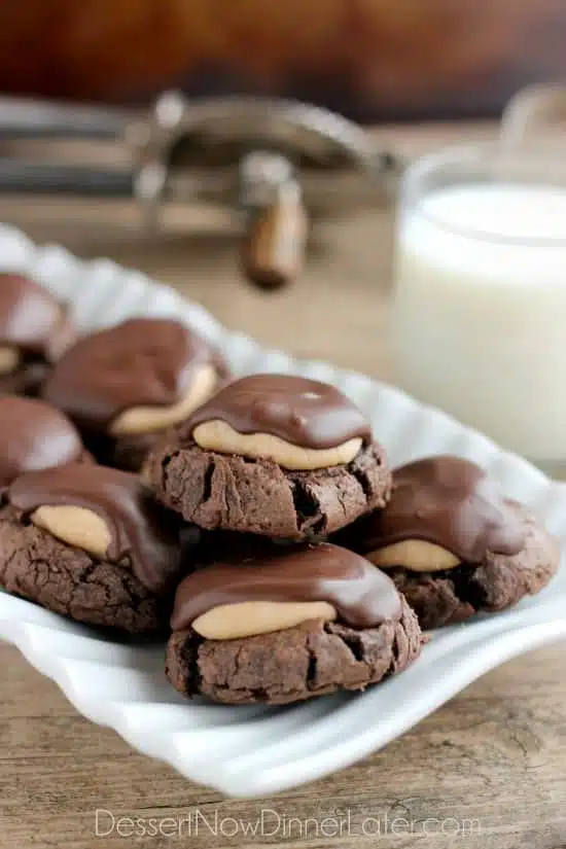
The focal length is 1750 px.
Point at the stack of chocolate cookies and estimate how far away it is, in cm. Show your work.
Position in the image: (280, 544)
Edges: (258, 375), (298, 699)
Size in the image = sqrt((298 - 258)^2 + (699 - 375)^2) = 326 px
Actual size ≈ 8.2 cm
Depth = focal length * actual size / size in the image = 1750 * 8.2 / 326 = 44.0 cm
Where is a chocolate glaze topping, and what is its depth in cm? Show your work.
Position in the image: (294, 584)
Edges: (179, 586), (393, 586)
Size in the image = 393 - 179 = 214 px
Actual size ≈ 5.2 cm
Depth = focal length * actual size / size in the image = 1750 * 5.2 / 214 = 42.5 cm
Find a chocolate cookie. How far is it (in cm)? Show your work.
Position in the image: (288, 628)
Edges: (169, 640), (414, 615)
Size in the image = sqrt((414 - 169)^2 + (640 - 615)^2) = 246 px
Actual size ≈ 5.9 cm
Depth = focal length * actual size / size in the image = 1750 * 5.9 / 246 = 42.0 cm
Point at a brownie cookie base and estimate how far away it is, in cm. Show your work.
Position in the image: (291, 662)
Edges: (168, 674), (419, 647)
Size in the image = sqrt((419 - 168)^2 + (674 - 647)^2) = 252 px
Actual size ≈ 6.0 cm
Depth = focal length * actual size / size in the image = 1750 * 6.0 / 252 = 41.7 cm
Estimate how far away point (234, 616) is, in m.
0.421
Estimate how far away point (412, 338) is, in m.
0.624
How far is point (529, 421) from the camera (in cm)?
60.2
